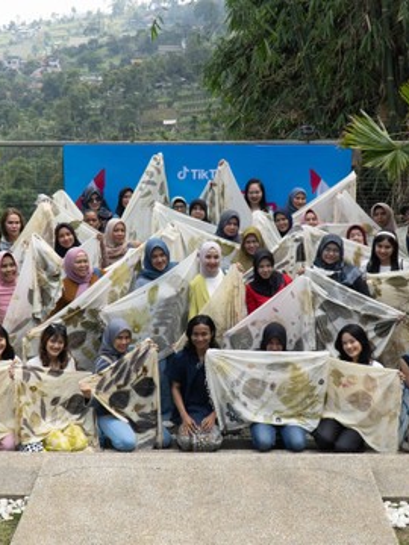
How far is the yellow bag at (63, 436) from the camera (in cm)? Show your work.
Opposite edges: (42, 441), (89, 439)
Actual span: about 30.5 cm
Span in pixels = sqrt((89 - 42)^2 + (441 - 439)^2) = 47 px
Focal length: about 850 px
Distance = focal length * actual span / span in pixels = 850 * 30.5 / 47 = 551.6 cm
